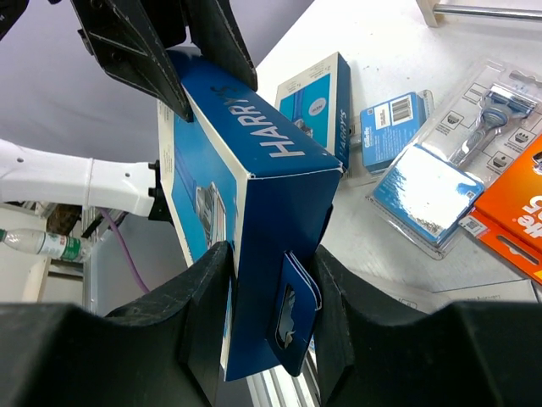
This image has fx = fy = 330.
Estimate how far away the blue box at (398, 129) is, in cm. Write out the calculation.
Physical size: about 7.6 cm
Opposite edges: (362, 144), (426, 119)
Size in the image = sqrt((426 - 362)^2 + (144 - 119)^2) = 69 px
Depth = focal length * physical size / size in the image = 330 * 7.6 / 69 = 36.3 cm
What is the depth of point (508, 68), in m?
0.330
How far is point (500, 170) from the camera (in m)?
0.312
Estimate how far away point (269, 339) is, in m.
0.138
